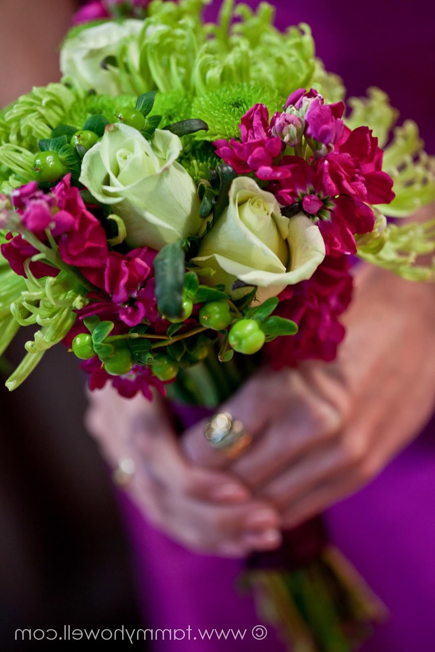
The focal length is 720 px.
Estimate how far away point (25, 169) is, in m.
0.32
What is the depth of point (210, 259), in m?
0.31
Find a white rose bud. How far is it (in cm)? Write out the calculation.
Pixel: (259, 243)
Edge pixels: (211, 230), (321, 261)
Span in the image = √((321 - 211)² + (261 - 230)²) = 114 px
Real span ≈ 4.7 cm
Distance = focal length × real span / span in the image = 720 × 4.7 / 114 = 29.7 cm
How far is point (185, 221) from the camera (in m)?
0.31
